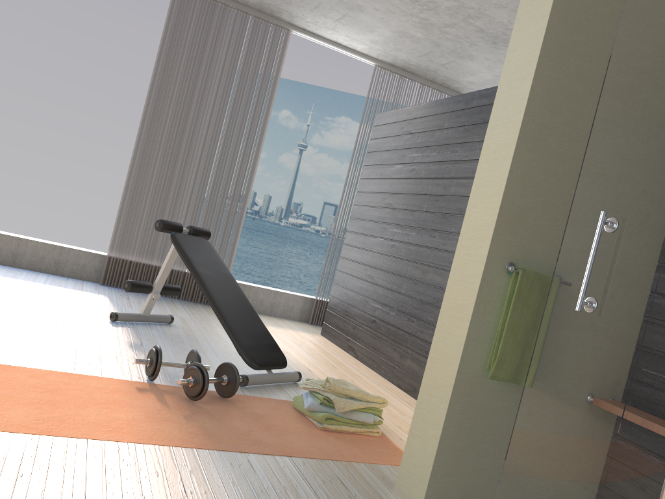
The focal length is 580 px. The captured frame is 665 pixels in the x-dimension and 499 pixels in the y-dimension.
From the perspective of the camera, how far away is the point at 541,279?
215 cm

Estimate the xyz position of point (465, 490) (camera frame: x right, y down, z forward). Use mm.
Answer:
(508, 920, 2201)

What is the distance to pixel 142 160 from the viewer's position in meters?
5.10

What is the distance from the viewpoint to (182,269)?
5.36 m

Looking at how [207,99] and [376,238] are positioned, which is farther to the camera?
[207,99]

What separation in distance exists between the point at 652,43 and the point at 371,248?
3.30 m

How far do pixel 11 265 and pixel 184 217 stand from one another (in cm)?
149

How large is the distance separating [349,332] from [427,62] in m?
2.68

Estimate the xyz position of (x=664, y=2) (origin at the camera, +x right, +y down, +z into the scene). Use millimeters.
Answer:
(974, -724, 1692)

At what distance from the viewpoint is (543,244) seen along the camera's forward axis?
221 cm

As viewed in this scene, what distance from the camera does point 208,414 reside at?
2559mm

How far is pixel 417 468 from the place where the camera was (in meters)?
2.21

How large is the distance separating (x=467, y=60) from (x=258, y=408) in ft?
12.4

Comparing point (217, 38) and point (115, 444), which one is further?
point (217, 38)

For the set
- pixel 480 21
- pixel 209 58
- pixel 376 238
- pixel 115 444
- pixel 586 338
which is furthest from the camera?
pixel 209 58

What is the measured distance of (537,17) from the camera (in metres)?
2.16

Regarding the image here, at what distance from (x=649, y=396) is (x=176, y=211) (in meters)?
4.46

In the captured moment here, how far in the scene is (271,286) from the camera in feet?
116

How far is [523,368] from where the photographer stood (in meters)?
2.16

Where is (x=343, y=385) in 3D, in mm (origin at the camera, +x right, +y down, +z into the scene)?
(56, 674, 2851)

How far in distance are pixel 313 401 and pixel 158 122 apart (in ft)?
10.9

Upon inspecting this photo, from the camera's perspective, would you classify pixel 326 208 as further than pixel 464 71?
Yes

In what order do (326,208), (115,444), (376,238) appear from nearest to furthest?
1. (115,444)
2. (376,238)
3. (326,208)
